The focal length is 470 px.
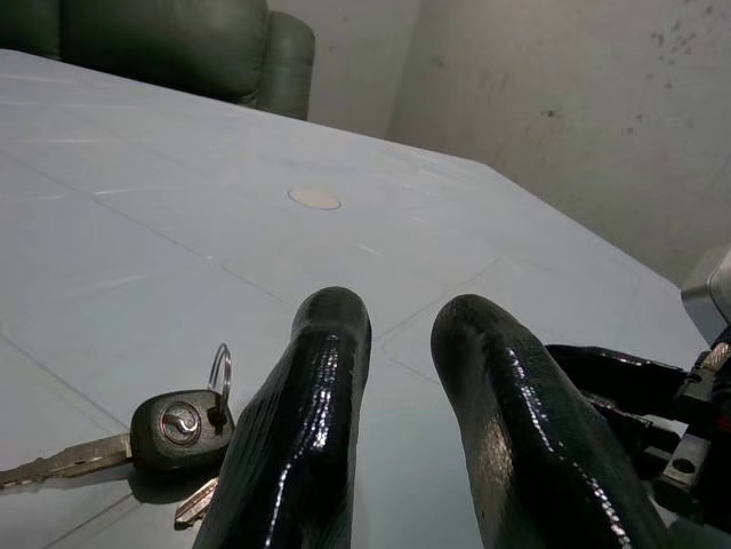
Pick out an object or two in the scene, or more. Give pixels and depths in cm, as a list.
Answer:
- black-headed key (160,431): 15.2 cm

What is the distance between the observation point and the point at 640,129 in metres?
0.799

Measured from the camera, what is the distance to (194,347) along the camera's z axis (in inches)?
8.26

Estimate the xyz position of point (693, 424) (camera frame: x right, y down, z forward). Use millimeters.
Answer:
(117, 55, 164)

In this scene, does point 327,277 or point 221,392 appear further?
point 327,277

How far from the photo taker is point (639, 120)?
2.624 ft

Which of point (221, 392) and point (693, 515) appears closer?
point (693, 515)

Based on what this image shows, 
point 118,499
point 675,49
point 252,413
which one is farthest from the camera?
point 675,49

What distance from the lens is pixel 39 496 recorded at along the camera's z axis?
13.5 cm

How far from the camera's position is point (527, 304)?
35.0 cm

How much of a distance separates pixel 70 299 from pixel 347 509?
207mm

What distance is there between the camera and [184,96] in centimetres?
66.8

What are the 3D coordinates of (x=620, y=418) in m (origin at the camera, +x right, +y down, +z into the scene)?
(0.099, 0.057, 0.179)

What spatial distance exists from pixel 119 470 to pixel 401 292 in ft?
0.662

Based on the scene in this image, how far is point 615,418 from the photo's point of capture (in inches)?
7.10

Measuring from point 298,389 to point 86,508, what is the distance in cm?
11.7

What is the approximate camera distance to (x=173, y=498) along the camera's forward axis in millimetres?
146

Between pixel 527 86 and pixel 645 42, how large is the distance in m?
0.236
